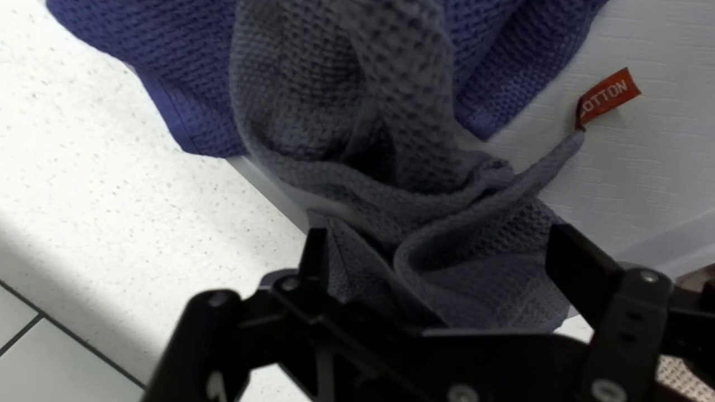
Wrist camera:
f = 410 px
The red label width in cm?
Roughly 1.3 centimeters.
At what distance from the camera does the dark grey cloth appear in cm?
Roughly 13.2 centimeters.
